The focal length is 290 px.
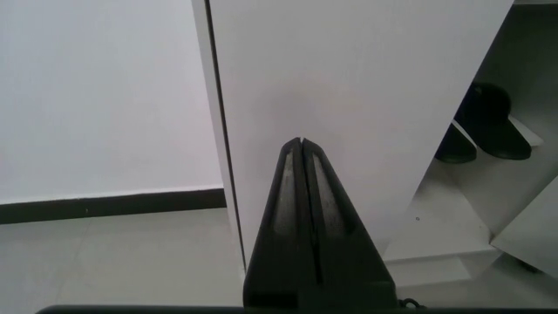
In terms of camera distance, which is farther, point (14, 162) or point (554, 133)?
point (14, 162)

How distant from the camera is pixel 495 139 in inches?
17.07

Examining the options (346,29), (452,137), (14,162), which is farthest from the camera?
(14,162)

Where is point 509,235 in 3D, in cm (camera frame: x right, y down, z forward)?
(42.2, 13.6, 51.4)

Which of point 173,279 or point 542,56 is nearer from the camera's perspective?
point 542,56

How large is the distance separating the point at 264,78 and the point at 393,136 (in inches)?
6.09

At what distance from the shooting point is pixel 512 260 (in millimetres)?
694

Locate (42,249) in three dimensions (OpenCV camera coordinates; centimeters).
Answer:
(-57.7, 21.7, 69.4)

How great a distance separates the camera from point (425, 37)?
0.227 metres

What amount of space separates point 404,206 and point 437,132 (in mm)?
130

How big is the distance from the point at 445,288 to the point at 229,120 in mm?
662

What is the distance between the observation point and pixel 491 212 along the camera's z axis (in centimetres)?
56.4

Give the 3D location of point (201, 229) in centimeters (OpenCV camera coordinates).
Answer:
(-19.5, 17.6, 73.2)

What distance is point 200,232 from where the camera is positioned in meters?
0.726

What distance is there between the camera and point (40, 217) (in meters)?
0.740

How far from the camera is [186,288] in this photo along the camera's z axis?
631 millimetres

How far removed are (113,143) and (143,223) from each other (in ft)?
0.771

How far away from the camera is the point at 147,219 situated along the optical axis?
0.753m

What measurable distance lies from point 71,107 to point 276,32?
0.532 metres

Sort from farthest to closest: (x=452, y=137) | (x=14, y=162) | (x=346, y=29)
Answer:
(x=14, y=162) > (x=452, y=137) > (x=346, y=29)

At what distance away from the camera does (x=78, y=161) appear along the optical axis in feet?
2.124

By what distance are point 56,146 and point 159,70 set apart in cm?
31.2
